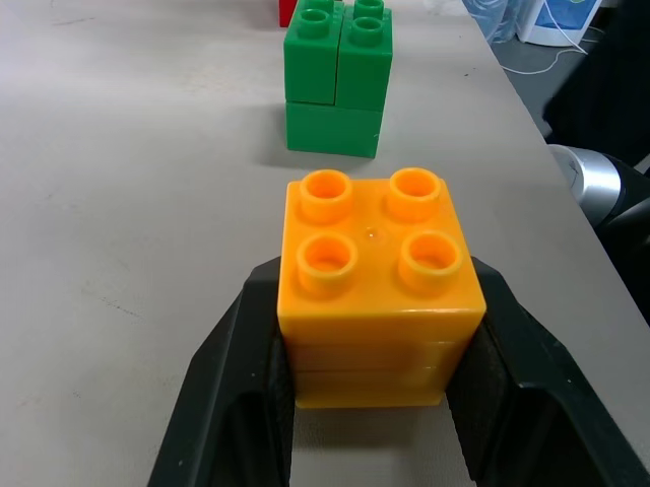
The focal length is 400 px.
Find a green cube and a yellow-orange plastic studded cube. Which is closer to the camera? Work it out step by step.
Green cube: at (367, 36), depth ≈ 11.5 cm
Yellow-orange plastic studded cube: at (382, 304), depth ≈ 6.2 cm
Compare the depths: 6.2 < 11.5
Closer: yellow-orange plastic studded cube
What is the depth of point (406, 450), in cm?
7.7
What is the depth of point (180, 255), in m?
0.11
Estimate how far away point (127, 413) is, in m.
0.09
